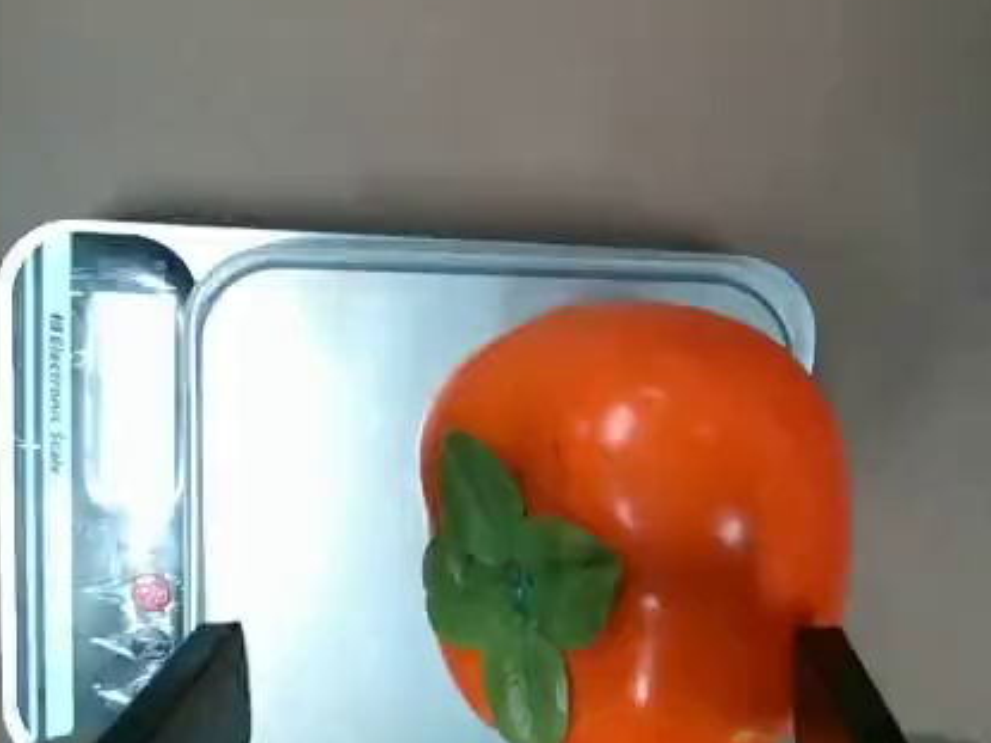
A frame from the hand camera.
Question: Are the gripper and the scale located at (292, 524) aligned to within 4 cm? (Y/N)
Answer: N

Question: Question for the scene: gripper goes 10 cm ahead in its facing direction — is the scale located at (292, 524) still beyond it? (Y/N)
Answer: N

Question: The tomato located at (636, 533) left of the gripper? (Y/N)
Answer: N

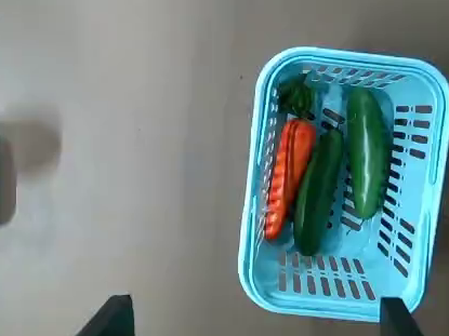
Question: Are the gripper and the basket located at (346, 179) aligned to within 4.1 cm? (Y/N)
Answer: N

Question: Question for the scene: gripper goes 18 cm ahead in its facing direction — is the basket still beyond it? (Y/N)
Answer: Y

